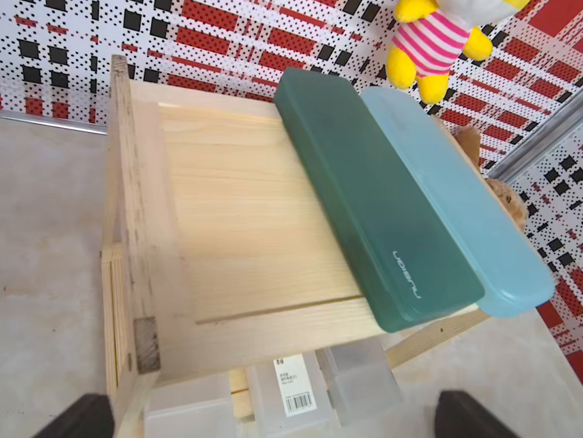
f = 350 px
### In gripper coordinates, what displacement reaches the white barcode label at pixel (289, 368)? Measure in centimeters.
1.7 centimetres right; 19.4 centimetres down; 17.9 centimetres forward

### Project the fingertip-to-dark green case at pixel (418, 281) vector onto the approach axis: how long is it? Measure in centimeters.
9.8 centimetres

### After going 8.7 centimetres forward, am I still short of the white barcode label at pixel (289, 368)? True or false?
true

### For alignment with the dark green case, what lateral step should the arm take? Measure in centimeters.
8.3 centimetres right

